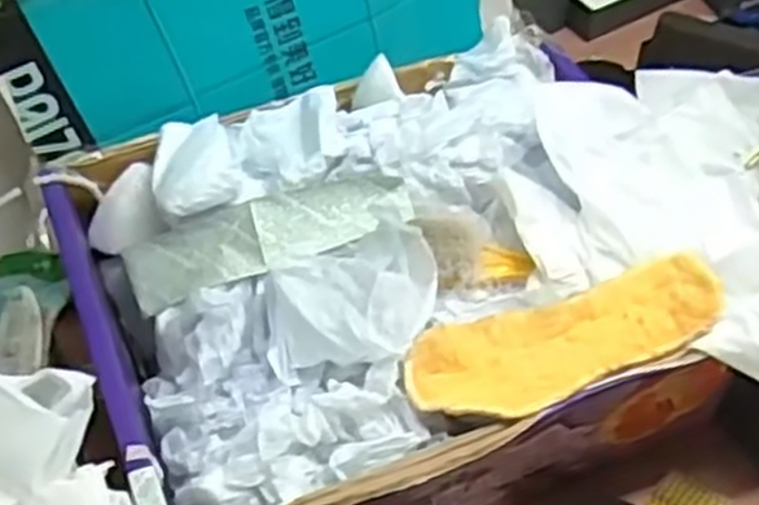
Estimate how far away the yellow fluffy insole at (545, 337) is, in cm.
59.1
